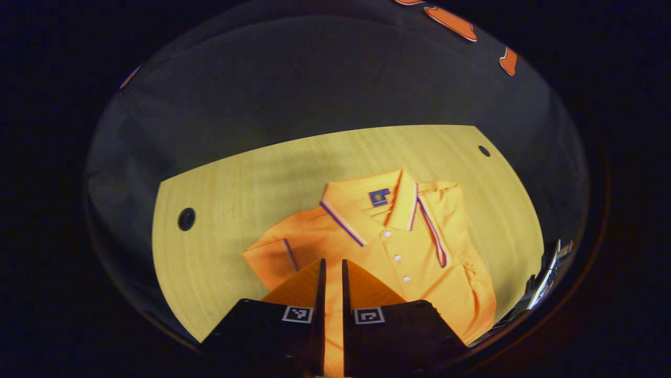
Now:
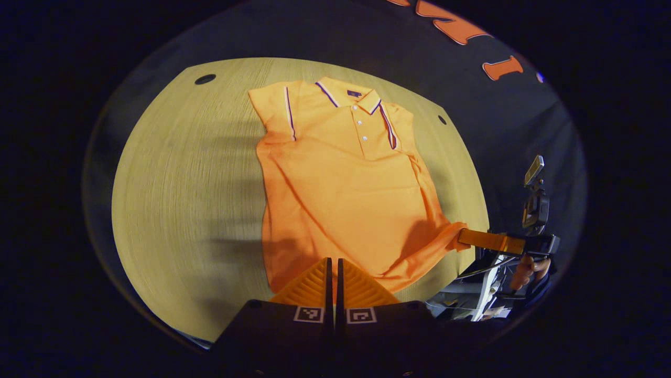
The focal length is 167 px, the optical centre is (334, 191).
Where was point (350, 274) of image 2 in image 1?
on the gripper
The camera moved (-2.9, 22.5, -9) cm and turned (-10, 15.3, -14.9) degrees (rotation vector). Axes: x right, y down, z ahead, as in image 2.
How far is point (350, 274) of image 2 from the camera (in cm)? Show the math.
Same point in image 1: it moves with the camera, so can't triangulate
Depth ≈ 11.3 cm
